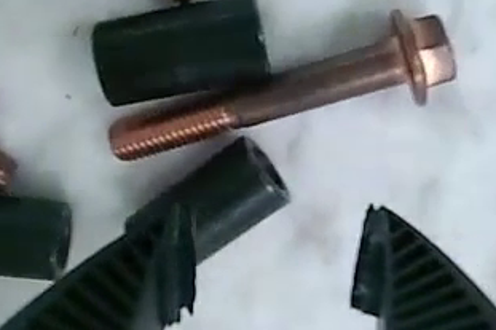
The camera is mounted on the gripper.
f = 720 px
- How long is the sleeve physically?
- 0.03 m.
- the depth at the bolt?
- 0.14 m.
